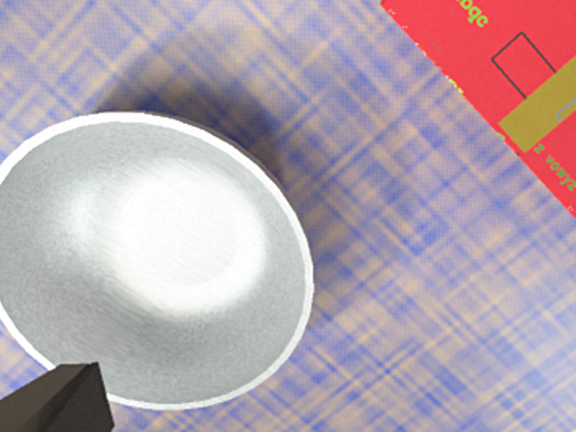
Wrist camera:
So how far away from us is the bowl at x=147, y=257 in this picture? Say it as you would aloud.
Three hundred forty-four millimetres.

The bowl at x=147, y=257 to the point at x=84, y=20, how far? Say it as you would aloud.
One hundred four millimetres.

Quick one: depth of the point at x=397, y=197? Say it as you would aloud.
Three hundred sixteen millimetres.

